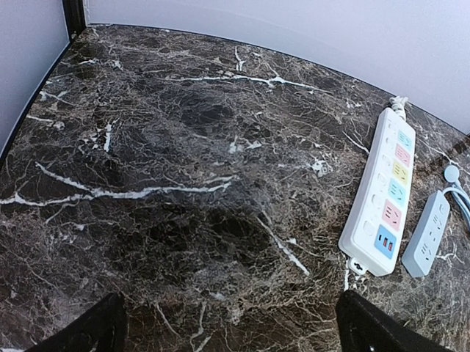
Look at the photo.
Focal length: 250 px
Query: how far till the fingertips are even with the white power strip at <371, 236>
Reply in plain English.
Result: Along the tool axis, the white power strip at <371, 236> sits beyond the tool tip by 5.6 inches.
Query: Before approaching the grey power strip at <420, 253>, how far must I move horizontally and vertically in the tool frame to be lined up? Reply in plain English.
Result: To center the grey power strip at <420, 253> on the tool axis, the gripper moves 10.2 inches right and 4.6 inches down.
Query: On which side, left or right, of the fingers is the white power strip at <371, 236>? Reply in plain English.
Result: The lateral correction needed for the white power strip at <371, 236> is to the right.
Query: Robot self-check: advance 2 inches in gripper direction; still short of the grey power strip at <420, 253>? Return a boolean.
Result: True
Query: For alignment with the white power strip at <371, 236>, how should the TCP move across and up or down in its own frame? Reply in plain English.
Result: The alignment correction needed for the white power strip at <371, 236> in the tool frame is 6.3 inches right and 3.1 inches down.
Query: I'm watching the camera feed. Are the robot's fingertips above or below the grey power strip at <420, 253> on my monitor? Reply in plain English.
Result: The robot's fingertips appear below the grey power strip at <420, 253> in the photo.
